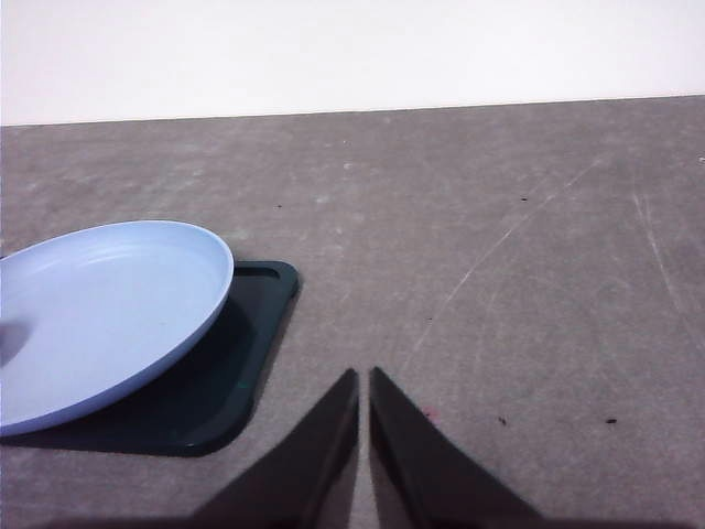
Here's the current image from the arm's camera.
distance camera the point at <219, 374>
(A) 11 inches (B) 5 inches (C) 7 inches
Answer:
(A)
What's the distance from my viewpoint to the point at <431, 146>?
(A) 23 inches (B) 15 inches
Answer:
(A)
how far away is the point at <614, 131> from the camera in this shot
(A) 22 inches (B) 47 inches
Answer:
(A)
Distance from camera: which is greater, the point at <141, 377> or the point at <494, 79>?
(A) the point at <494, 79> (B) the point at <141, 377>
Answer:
(A)
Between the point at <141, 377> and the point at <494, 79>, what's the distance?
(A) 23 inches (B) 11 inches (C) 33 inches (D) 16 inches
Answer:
(A)
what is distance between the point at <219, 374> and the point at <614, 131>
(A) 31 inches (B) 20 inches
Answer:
(B)
